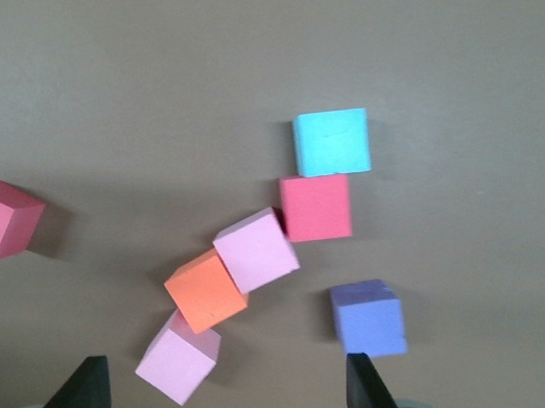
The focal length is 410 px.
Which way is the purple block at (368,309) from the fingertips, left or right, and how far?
Right 12.3 centimeters.
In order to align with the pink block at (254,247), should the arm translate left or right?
Right.
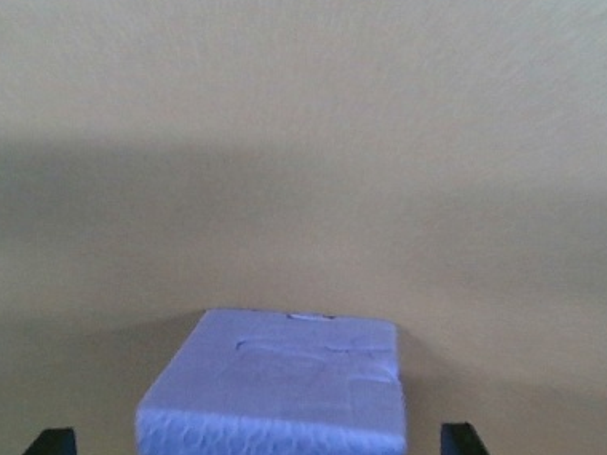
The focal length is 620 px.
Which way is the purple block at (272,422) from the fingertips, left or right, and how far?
Right 0.4 centimeters.
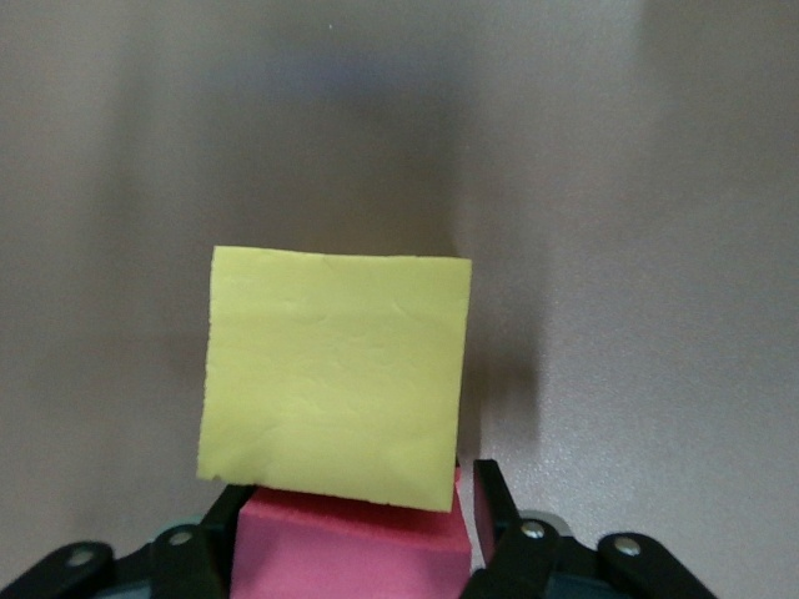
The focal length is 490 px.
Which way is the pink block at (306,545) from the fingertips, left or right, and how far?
Left 1.3 centimeters.
